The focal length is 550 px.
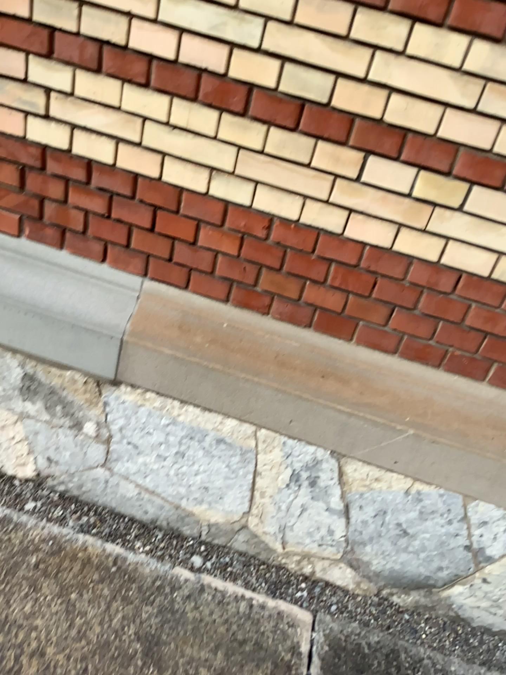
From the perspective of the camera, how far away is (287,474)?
67.1 inches

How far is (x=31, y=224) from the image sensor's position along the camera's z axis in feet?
5.28

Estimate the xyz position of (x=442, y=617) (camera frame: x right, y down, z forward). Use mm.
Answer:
(626, 942, 1821)

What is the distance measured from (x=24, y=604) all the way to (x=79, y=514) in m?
0.34

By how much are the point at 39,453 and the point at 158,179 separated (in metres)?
1.03

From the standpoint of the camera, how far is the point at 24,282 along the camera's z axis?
1.63 m

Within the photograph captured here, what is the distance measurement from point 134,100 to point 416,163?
2.32ft

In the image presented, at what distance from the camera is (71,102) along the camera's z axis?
142cm

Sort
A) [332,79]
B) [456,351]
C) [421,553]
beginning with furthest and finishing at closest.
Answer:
[421,553] → [456,351] → [332,79]

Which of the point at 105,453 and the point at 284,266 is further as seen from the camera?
the point at 105,453

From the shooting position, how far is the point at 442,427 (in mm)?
1542

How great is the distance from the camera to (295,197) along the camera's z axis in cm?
141

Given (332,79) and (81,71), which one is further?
(81,71)

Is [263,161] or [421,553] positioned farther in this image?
[421,553]

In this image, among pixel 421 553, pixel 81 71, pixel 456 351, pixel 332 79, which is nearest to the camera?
pixel 332 79

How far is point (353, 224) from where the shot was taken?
1412 mm

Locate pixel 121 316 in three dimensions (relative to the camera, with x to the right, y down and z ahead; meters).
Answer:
(-0.38, -0.04, 1.61)

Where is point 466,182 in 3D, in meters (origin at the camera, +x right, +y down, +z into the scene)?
(0.51, -0.35, 1.31)

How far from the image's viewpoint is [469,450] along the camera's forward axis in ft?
5.03

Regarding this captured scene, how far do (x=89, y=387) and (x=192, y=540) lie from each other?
2.09ft

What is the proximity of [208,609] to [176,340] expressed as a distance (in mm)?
832

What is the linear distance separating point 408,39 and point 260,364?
88cm

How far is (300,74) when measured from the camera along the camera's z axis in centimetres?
128
